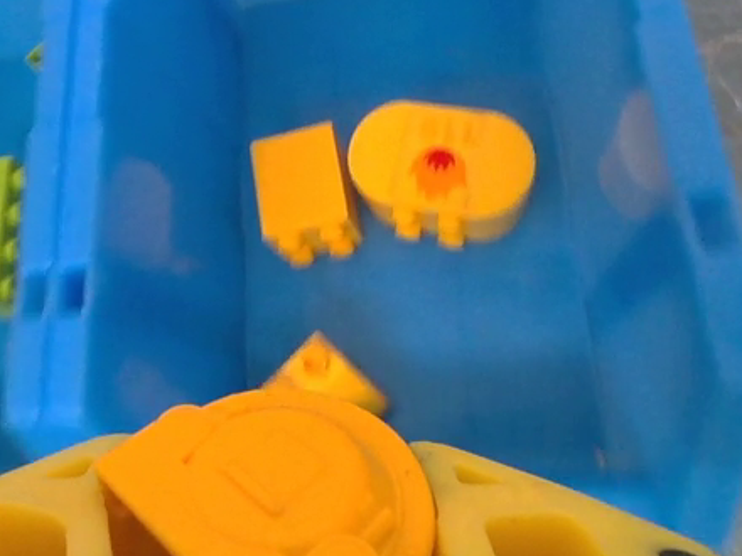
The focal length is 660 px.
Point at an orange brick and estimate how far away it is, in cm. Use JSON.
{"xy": [268, 496], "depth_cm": 7.0}
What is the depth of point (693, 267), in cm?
12.6
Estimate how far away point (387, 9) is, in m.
0.287
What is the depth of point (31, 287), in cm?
16.6
